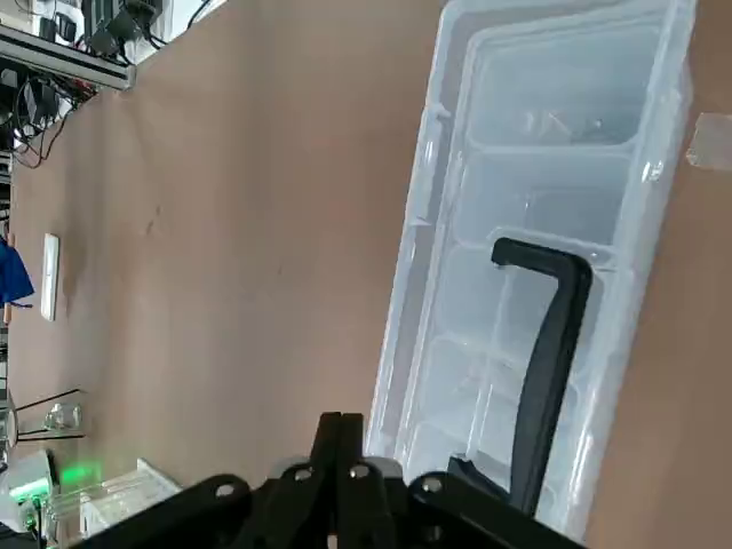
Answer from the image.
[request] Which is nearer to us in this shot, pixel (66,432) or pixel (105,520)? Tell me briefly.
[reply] Pixel (105,520) is closer to the camera.
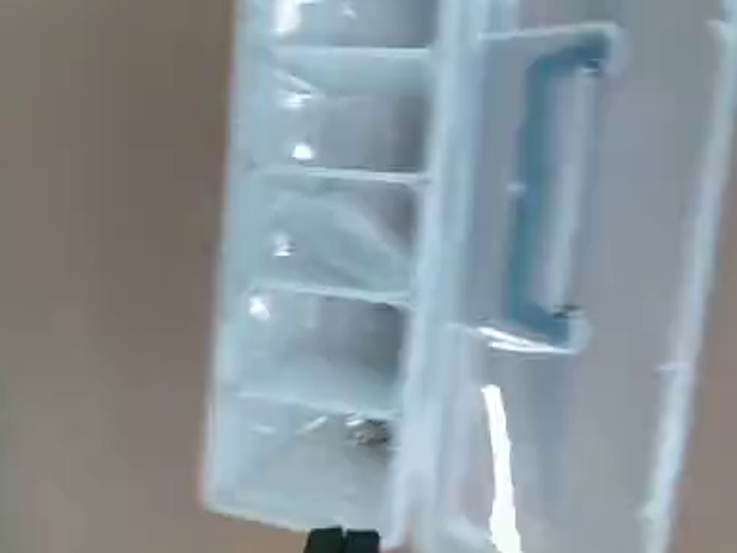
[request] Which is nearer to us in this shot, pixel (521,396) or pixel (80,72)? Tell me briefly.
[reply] Pixel (521,396) is closer to the camera.
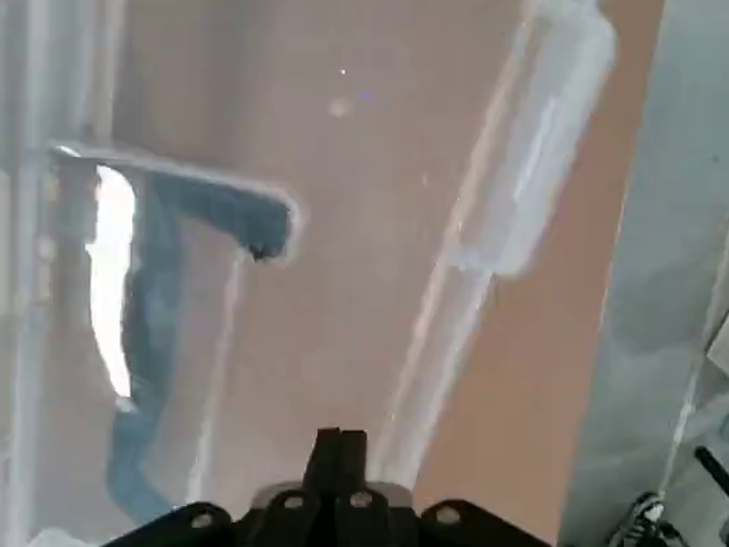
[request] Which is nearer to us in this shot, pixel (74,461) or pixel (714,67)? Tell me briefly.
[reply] Pixel (74,461) is closer to the camera.
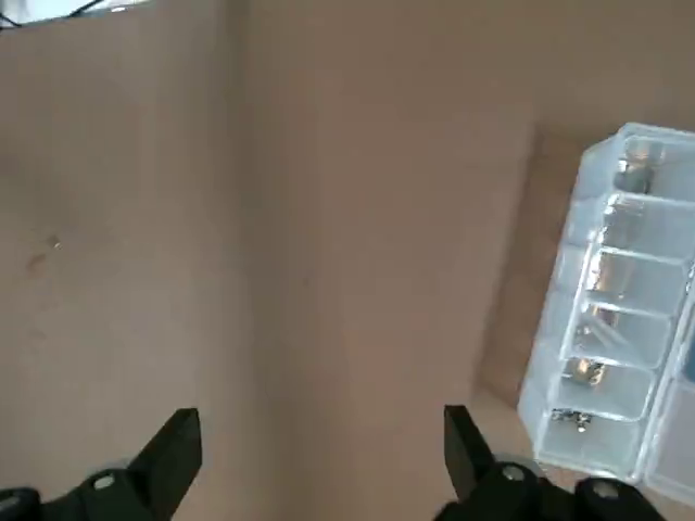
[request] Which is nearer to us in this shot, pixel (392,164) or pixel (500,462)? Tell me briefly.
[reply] Pixel (500,462) is closer to the camera.
